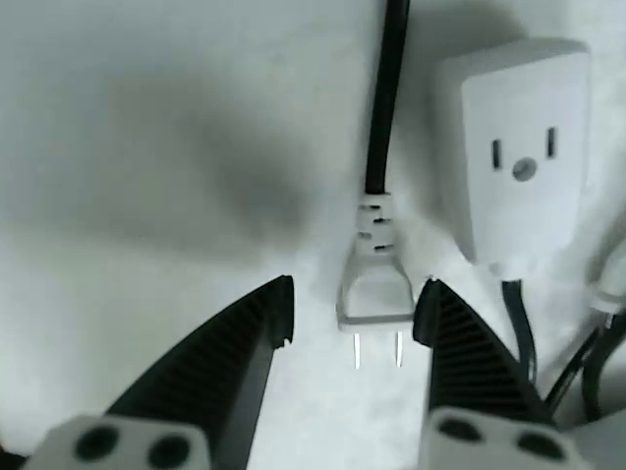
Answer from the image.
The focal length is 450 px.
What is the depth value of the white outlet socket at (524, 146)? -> 10.4 cm
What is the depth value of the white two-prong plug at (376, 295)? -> 13.3 cm
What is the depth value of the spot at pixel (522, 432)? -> 7.5 cm
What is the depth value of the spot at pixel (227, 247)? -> 12.8 cm
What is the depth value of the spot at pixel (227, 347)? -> 10.1 cm
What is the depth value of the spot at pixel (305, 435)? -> 15.7 cm
